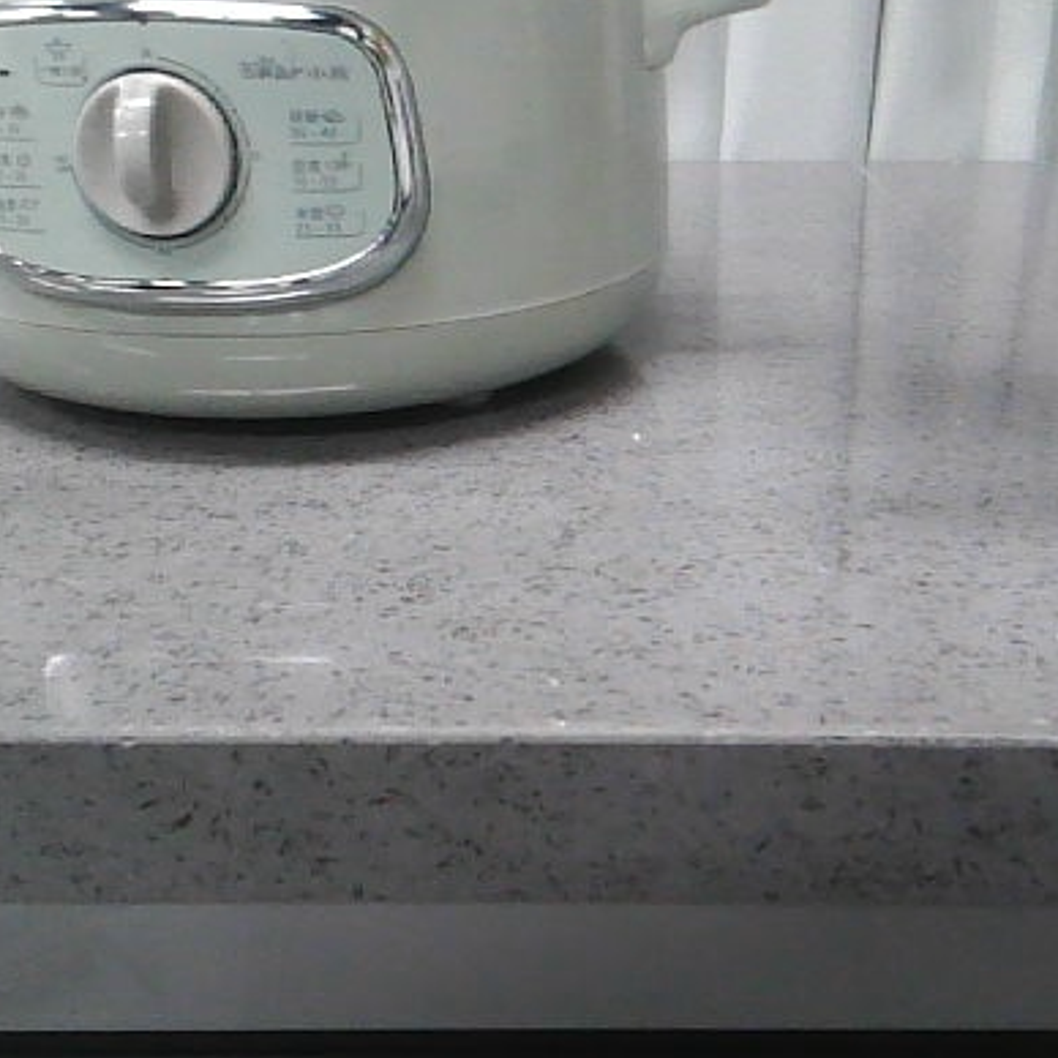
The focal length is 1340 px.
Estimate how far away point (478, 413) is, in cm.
41.0
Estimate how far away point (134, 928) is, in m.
0.291
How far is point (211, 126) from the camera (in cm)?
32.3
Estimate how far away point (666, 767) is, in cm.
25.2
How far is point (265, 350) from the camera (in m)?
0.350
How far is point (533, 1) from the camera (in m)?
0.351
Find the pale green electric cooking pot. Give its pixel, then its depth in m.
(224, 170), 0.325 m
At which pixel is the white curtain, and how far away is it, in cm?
(898, 20), 80.2 cm
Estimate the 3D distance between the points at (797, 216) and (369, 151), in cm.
55.1
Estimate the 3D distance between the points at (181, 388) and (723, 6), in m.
0.194
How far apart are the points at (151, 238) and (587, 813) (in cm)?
18.2
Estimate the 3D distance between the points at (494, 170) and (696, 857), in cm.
19.2
